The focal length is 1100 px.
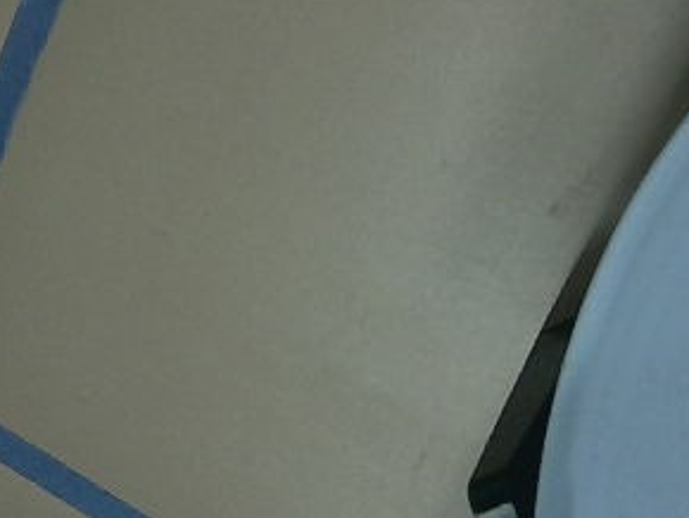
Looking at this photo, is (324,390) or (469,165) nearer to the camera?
(469,165)

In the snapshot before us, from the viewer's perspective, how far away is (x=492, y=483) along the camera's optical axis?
0.603 ft

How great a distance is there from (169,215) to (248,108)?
33mm

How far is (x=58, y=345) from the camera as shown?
11.04 inches

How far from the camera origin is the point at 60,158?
0.27m

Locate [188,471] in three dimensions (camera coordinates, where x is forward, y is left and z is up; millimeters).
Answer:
(278, 38, -52)

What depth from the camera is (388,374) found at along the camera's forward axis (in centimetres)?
25.4

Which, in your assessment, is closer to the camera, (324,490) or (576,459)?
(576,459)

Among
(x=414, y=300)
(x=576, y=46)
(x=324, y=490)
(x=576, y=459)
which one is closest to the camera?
(x=576, y=459)

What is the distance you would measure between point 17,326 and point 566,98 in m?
0.15

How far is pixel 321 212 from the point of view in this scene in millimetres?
249

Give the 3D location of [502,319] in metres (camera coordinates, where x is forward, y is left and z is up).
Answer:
(0.242, -0.035, -0.013)

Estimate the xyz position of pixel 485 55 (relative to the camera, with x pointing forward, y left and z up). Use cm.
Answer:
(22.8, -3.0, 4.3)

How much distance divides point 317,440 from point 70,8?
4.52 inches

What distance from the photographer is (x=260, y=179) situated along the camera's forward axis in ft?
0.82

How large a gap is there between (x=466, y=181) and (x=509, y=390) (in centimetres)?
4.8

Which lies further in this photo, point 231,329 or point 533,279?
point 231,329

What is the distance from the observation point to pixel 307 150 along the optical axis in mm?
246

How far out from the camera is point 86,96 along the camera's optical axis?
0.26 m

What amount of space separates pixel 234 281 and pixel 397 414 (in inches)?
1.93

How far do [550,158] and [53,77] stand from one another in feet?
0.38

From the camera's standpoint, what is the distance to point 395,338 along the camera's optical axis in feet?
0.82

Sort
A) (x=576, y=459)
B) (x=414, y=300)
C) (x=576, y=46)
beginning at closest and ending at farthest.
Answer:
(x=576, y=459) → (x=576, y=46) → (x=414, y=300)
